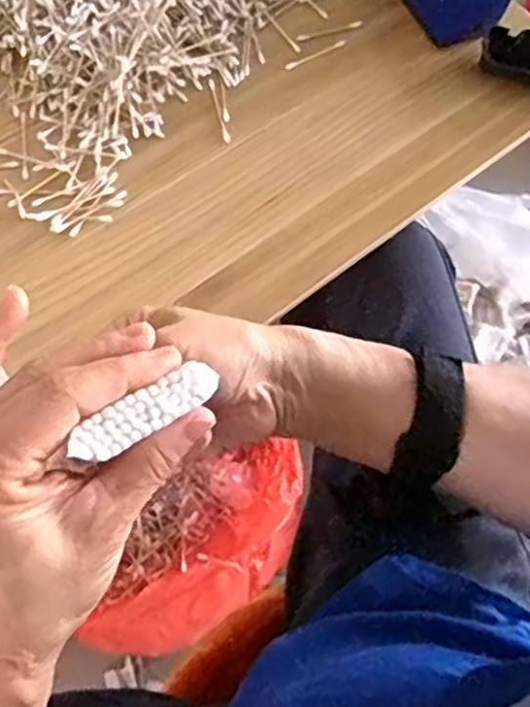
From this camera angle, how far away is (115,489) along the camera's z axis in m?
0.242

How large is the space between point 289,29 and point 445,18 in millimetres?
167

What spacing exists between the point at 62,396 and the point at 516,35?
0.681 meters

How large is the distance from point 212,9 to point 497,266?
0.711 meters

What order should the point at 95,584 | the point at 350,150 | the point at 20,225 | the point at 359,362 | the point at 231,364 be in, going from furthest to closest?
the point at 350,150 → the point at 20,225 → the point at 359,362 → the point at 231,364 → the point at 95,584

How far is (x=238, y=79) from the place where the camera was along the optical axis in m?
0.650

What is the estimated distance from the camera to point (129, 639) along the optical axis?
0.963 metres

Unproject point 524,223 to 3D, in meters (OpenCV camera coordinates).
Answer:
(0.390, -0.202, 1.034)

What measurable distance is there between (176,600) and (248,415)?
635mm

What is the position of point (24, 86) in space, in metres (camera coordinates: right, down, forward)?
(-0.237, -0.262, 0.601)

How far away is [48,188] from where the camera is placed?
22.72 inches

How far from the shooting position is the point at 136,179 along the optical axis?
23.54 inches

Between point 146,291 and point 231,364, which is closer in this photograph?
point 231,364

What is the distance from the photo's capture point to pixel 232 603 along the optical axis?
3.017ft

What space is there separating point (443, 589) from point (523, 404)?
177 mm

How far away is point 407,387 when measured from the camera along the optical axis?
35.5cm

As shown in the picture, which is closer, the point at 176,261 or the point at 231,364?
the point at 231,364

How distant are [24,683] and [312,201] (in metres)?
0.476

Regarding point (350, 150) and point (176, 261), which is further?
point (350, 150)

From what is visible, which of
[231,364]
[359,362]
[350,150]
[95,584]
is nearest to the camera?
[95,584]

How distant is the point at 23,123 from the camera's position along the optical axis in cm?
59.4

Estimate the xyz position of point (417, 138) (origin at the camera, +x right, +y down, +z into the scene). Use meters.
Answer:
(0.151, -0.216, 0.653)

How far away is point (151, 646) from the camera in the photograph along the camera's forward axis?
3.157 ft
